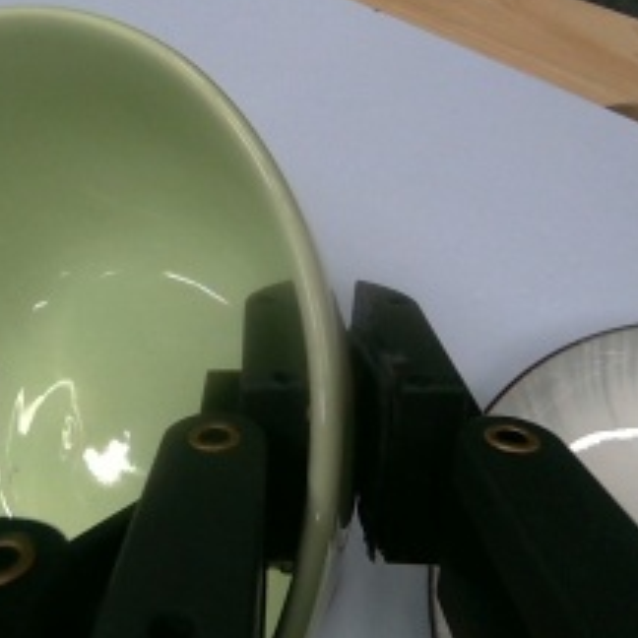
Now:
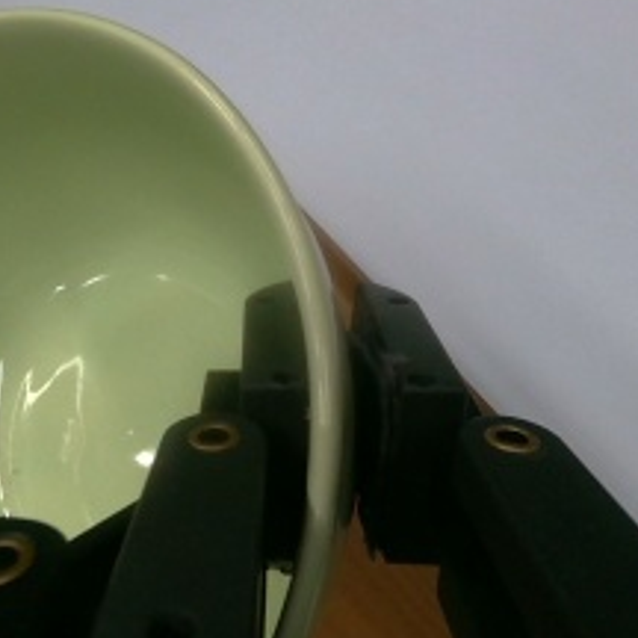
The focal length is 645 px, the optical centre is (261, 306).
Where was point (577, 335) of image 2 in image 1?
hidden
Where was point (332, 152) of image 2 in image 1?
hidden
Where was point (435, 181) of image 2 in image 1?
hidden
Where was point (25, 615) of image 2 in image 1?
on the gripper
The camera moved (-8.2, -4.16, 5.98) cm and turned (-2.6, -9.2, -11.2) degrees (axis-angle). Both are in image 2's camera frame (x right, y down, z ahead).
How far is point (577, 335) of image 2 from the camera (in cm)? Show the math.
Same point in image 1: hidden, so can't triangulate
Depth ≈ 22.3 cm
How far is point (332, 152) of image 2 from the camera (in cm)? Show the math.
Same point in image 1: hidden, so can't triangulate
Depth ≈ 28.2 cm
